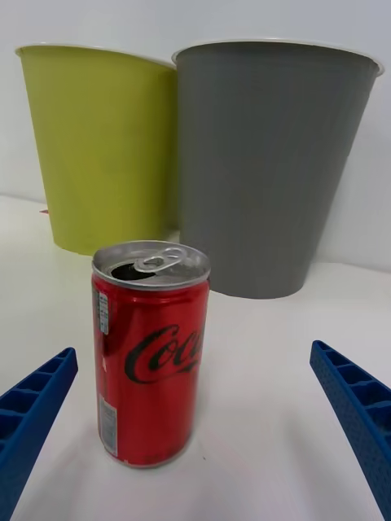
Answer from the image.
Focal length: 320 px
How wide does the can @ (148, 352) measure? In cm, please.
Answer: 5 centimetres
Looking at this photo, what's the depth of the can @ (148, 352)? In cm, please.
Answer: 13 centimetres
